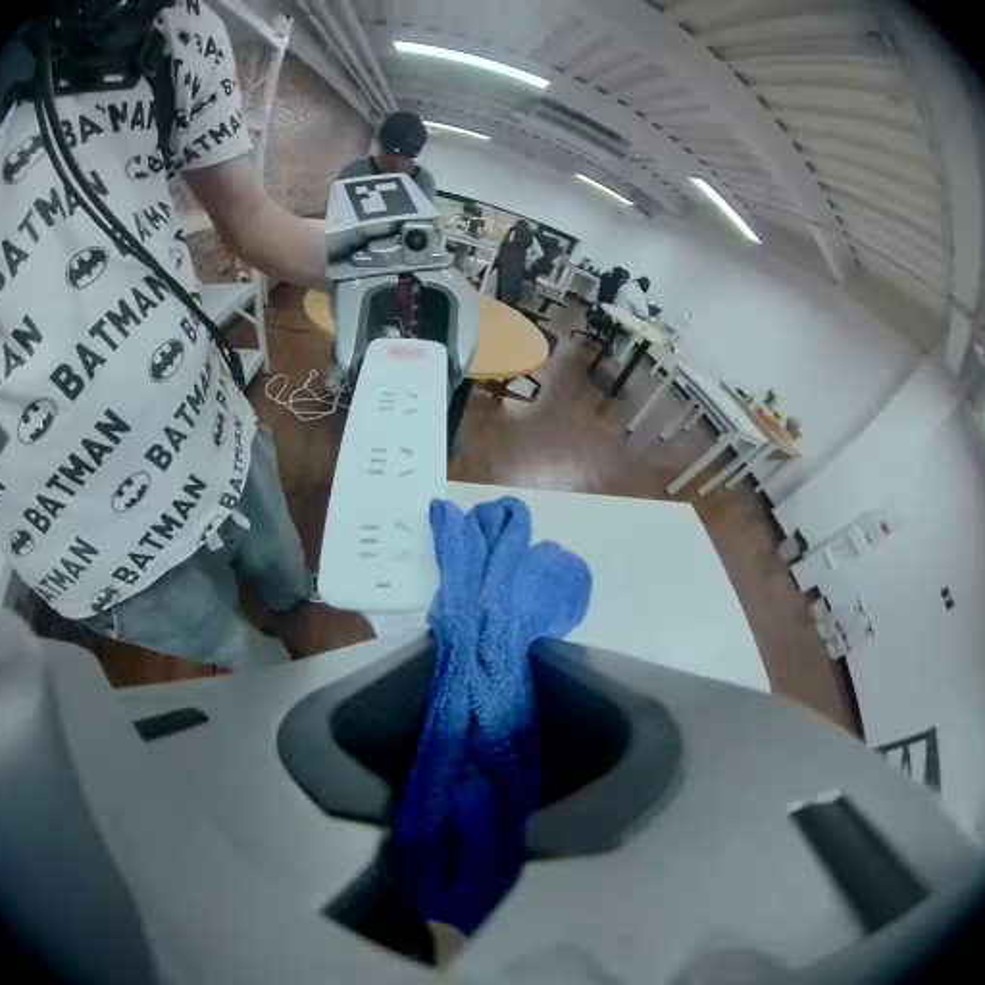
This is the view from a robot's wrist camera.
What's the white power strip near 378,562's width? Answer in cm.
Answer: ~5.3 cm.
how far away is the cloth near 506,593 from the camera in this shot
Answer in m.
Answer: ~0.100 m.
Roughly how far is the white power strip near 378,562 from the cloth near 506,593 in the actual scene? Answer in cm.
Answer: ~5.4 cm.
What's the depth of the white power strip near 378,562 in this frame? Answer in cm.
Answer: ~11.3 cm.
